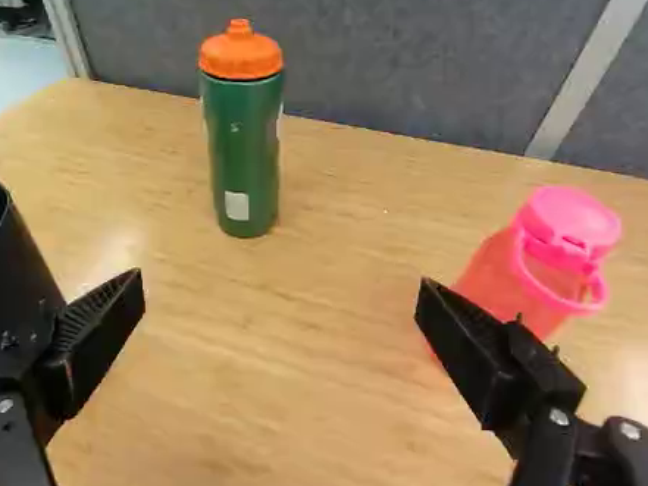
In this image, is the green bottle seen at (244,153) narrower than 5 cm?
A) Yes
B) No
B)
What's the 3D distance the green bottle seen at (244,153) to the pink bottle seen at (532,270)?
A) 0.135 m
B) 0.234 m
B)
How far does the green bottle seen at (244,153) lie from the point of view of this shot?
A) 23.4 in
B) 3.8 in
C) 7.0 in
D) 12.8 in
D)
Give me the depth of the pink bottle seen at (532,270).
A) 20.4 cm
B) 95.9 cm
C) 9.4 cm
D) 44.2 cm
A)
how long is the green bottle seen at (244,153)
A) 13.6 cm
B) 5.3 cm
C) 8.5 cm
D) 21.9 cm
D)
